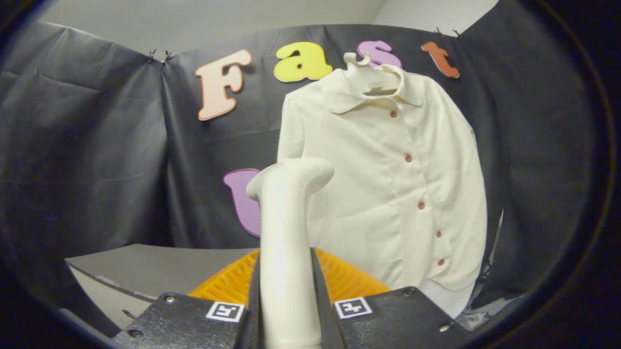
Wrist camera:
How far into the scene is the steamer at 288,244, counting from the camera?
0.115 metres.
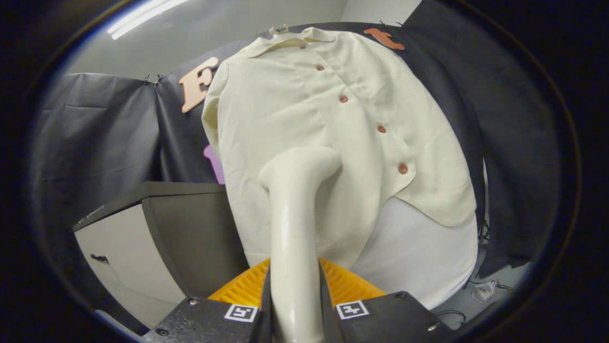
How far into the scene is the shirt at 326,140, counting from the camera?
0.260 metres.
